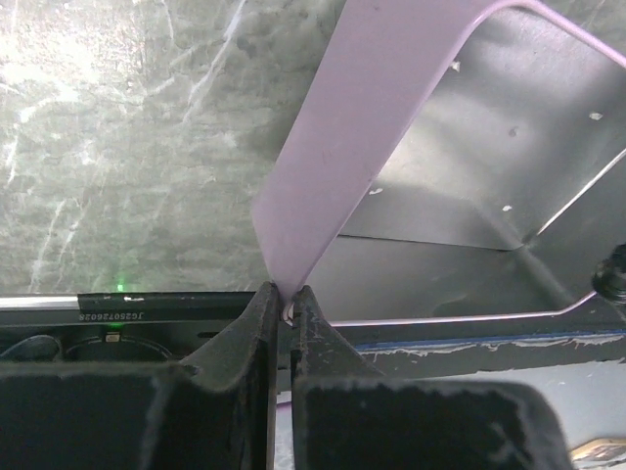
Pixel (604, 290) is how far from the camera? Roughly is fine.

0.15 m.

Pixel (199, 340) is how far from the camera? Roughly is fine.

0.26 m.

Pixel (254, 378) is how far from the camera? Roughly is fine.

0.07 m.

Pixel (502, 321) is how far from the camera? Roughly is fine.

0.35 m.

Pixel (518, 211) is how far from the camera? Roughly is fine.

0.23 m.

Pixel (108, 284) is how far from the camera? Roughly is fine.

0.23 m.

